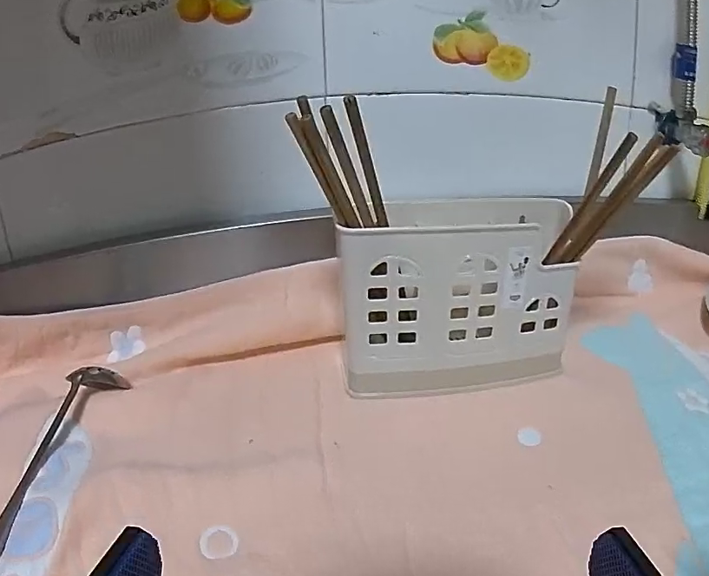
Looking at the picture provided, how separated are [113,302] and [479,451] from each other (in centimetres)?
36.1

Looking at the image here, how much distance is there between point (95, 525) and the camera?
298 mm

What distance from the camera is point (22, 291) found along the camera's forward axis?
1.500ft

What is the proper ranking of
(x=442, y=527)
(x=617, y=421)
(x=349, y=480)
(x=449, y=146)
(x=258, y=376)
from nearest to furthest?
(x=442, y=527)
(x=349, y=480)
(x=617, y=421)
(x=258, y=376)
(x=449, y=146)

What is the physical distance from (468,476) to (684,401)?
22.8cm

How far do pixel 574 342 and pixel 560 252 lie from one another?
139 mm

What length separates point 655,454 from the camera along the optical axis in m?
0.347

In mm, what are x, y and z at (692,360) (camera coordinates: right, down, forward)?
(341, 60, 461)

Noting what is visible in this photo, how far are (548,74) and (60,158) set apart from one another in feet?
1.569

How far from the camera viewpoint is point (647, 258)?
561 mm

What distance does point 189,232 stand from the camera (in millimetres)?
478

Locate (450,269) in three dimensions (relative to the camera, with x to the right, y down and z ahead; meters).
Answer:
(0.070, -0.014, 0.386)

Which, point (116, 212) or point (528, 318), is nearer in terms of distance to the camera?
point (528, 318)

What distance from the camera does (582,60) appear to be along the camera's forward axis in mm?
490

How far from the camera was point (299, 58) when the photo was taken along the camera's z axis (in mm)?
452

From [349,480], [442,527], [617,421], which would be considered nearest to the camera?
[442,527]

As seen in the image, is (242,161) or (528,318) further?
(242,161)

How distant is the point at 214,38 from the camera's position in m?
0.429

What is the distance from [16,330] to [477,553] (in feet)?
1.518

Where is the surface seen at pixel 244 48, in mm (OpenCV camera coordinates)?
(-98, -218, 439)

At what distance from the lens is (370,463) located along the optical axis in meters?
0.357

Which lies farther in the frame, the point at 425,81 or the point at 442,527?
the point at 425,81

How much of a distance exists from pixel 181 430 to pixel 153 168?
0.242m
